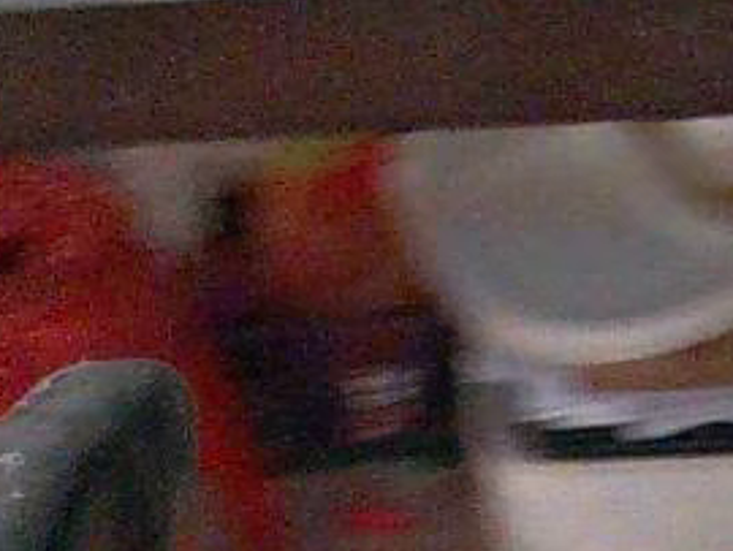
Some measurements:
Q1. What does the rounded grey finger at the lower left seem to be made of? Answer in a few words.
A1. Rubber or plastic

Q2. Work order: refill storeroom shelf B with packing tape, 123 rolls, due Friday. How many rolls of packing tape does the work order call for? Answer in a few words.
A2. 123 rolls

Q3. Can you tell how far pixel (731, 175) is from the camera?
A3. About 0.996 m.

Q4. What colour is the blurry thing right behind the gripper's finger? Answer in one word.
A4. Red

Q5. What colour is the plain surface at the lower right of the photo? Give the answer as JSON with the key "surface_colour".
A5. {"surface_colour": "off-white"}

